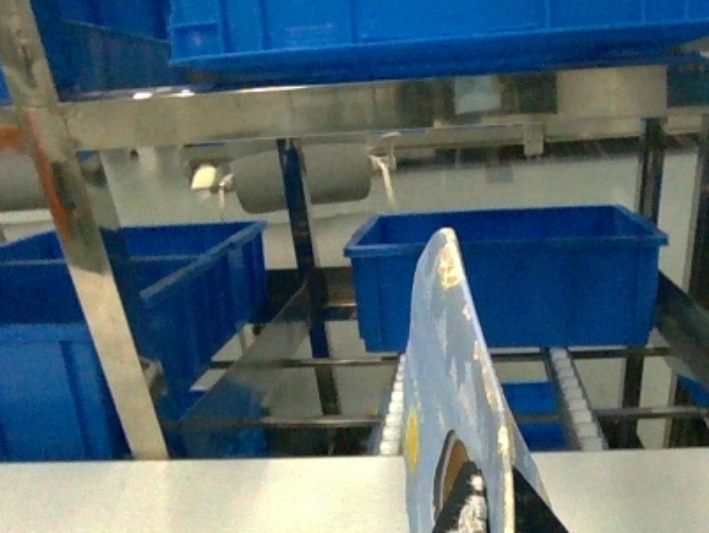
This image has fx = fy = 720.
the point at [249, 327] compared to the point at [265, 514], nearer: The point at [265, 514].
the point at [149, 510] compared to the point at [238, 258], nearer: The point at [149, 510].
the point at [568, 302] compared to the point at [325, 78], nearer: The point at [325, 78].
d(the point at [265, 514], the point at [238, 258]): 664 millimetres.
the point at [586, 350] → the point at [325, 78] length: 704 millimetres.
